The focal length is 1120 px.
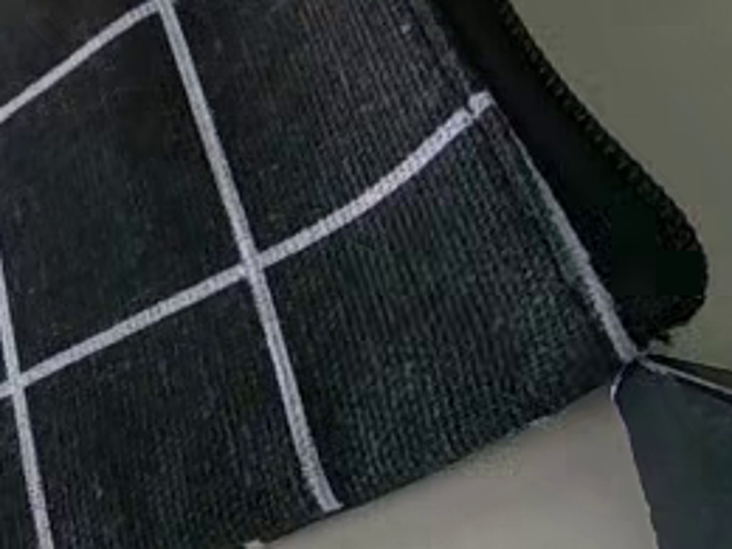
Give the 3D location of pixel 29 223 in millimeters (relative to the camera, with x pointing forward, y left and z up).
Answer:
(140, 43, 7)

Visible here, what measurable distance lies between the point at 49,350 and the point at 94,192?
0.02m

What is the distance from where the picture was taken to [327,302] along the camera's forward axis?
0.380 feet

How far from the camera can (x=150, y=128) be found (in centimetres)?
13.7

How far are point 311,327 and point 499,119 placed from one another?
0.090ft

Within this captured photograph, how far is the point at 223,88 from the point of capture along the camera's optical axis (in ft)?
0.44

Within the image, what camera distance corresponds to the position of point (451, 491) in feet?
0.37

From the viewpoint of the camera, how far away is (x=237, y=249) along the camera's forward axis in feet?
0.41

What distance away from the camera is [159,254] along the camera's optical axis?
0.13 meters

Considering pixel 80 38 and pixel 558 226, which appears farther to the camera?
pixel 80 38

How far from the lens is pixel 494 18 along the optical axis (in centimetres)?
12.0

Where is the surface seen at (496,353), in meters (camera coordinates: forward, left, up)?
(0.106, -0.012, -0.007)

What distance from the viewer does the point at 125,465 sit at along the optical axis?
120 millimetres

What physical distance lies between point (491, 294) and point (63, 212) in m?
0.06

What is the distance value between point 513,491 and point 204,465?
0.03m

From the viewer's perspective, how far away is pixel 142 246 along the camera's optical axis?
13.0cm

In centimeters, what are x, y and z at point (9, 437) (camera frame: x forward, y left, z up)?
(12.7, 4.2, -1.9)

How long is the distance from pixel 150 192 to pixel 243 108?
15 mm

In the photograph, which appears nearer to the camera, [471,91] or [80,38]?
[471,91]
